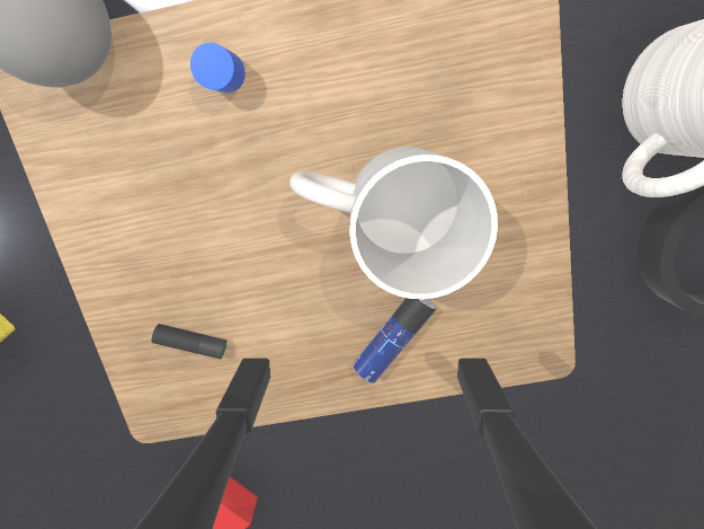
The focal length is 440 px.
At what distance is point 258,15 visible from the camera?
0.264 meters

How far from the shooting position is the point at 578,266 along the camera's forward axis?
31.0 centimetres

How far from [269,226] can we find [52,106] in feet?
0.505

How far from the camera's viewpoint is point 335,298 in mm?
318

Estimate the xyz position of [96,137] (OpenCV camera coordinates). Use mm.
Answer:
(-165, -82, 285)

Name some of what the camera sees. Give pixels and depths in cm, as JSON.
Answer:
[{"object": "mug", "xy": [412, 220], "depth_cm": 29.7}, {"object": "battery", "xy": [393, 337], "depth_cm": 30.4}, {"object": "ball", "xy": [48, 36], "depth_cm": 21.5}, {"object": "cylinder", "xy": [216, 68], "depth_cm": 24.7}]

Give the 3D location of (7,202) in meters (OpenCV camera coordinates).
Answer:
(-0.233, -0.042, 0.299)

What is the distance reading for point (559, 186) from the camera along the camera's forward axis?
0.293m

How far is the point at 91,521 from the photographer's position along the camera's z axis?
38.1 cm

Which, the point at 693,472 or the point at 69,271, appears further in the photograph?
the point at 693,472

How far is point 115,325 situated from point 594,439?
1.240ft

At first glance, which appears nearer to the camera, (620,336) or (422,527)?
(620,336)

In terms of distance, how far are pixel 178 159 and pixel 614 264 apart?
30.4 centimetres

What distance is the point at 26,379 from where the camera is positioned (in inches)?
13.37

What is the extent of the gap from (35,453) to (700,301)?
511 mm

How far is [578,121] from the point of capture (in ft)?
0.924

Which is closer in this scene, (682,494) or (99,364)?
(99,364)

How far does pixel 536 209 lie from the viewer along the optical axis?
0.978ft
